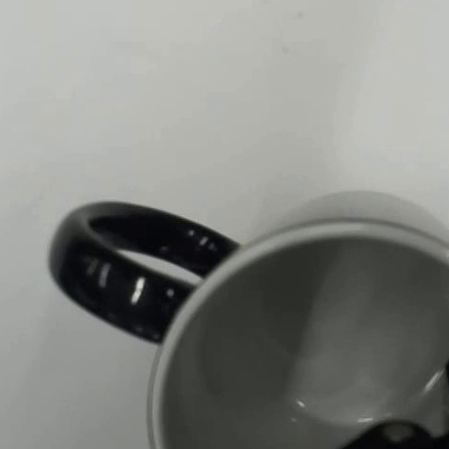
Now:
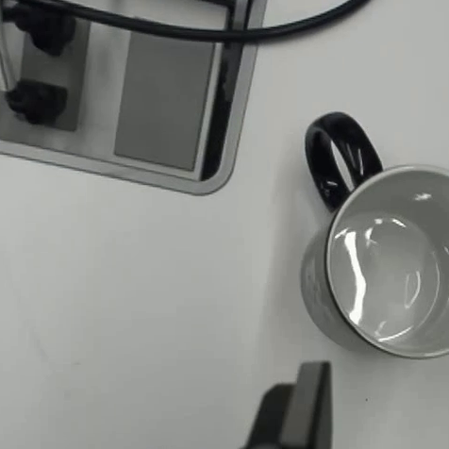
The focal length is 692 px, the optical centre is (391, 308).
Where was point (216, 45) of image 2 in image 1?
out of view
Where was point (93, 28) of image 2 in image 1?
out of view
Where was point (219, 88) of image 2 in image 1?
out of view
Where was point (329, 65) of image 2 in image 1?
out of view
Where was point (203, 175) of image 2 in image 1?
out of view
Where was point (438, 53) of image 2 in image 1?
out of view
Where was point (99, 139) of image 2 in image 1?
out of view
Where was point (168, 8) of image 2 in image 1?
out of view
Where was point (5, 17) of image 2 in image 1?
out of view
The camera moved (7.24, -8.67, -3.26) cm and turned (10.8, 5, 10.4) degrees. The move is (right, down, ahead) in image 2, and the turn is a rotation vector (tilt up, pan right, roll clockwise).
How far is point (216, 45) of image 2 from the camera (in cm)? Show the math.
In image 1: out of view, so can't triangulate
Depth ≈ 37.5 cm
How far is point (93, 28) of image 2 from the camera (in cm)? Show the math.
In image 1: out of view, so can't triangulate
Depth ≈ 36.4 cm
